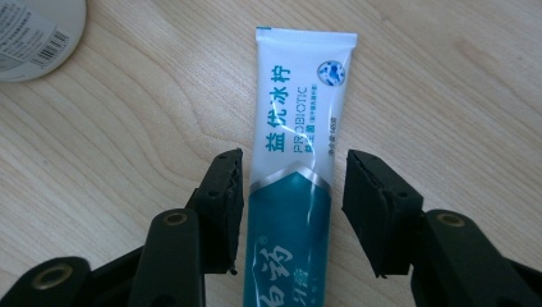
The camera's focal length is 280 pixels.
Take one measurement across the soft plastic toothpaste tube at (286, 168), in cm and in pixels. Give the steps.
Real span ≈ 3.1 cm
Edge pixels: (251, 167), (332, 171)
Span in the image = √((332 - 251)² + (171 - 167)²) = 81 px
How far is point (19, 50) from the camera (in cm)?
11.5
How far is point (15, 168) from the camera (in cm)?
13.7
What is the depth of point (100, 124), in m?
0.136
